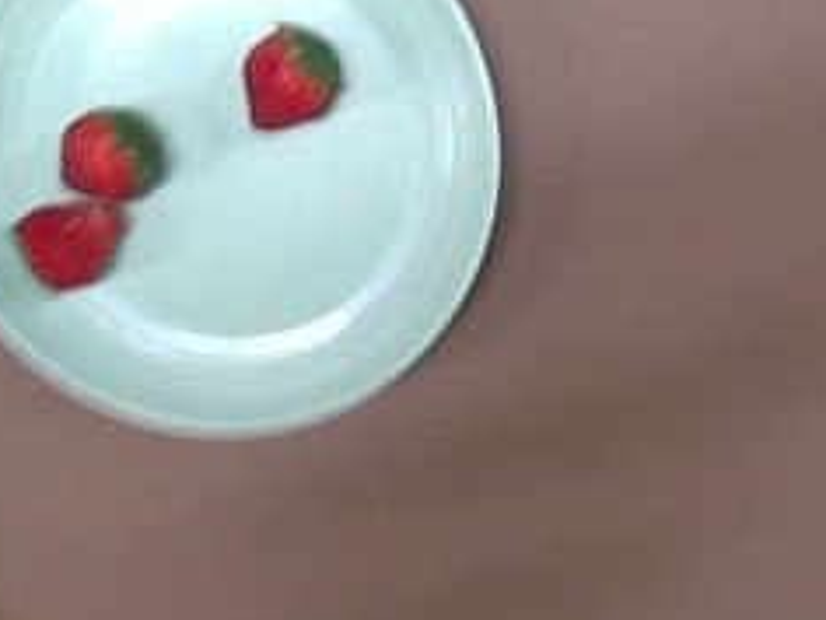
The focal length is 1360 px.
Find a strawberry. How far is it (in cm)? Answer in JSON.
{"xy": [292, 75], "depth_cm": 44.3}
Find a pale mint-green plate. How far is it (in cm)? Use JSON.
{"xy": [292, 260], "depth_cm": 49.1}
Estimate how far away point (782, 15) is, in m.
0.47
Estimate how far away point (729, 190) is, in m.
0.49
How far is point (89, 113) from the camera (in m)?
0.45
